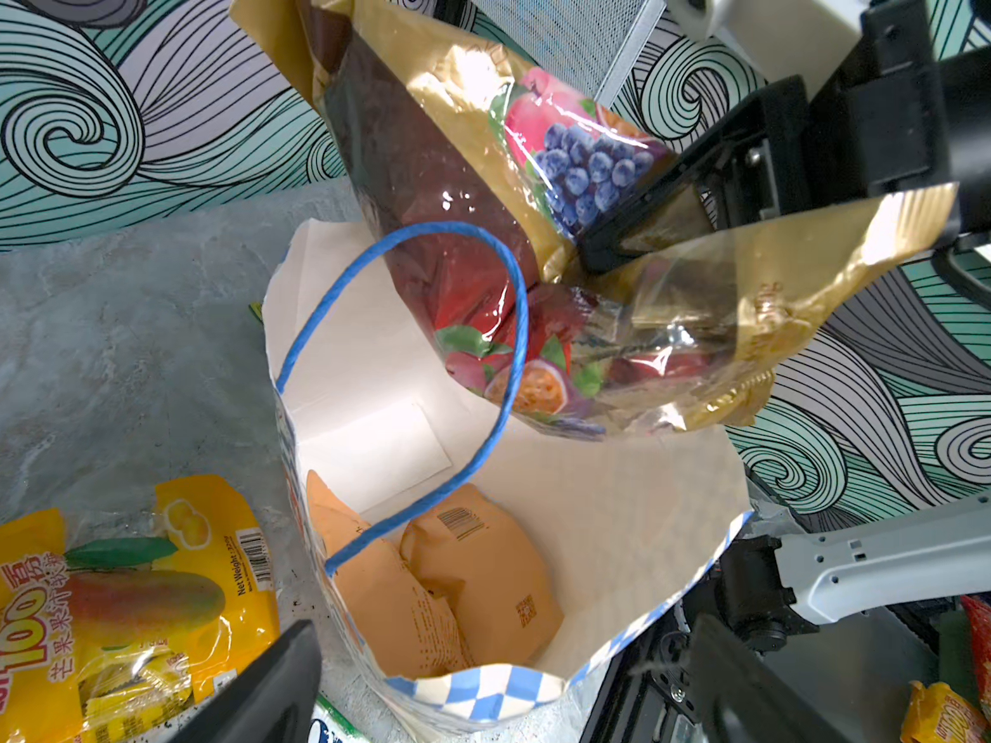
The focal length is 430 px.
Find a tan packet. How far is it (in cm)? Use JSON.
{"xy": [473, 558], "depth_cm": 38.9}
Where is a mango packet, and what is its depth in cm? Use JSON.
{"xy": [89, 638], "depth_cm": 24.9}
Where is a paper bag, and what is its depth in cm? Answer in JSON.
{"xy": [629, 508], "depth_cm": 35.0}
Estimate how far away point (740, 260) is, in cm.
12.0
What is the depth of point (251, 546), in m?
0.321
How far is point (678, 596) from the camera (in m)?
0.255
